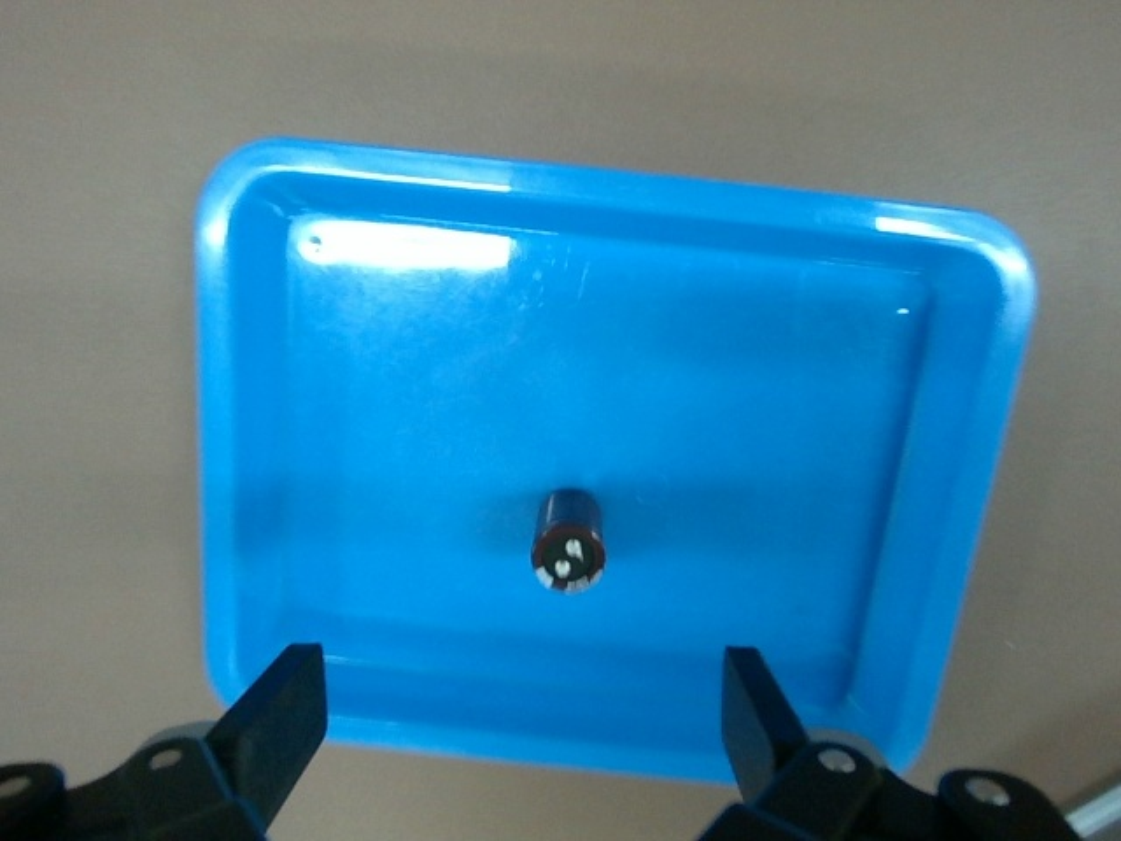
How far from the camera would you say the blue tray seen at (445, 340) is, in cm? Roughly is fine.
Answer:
Approx. 30 centimetres
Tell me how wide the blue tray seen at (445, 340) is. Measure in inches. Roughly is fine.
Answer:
Approx. 13 inches
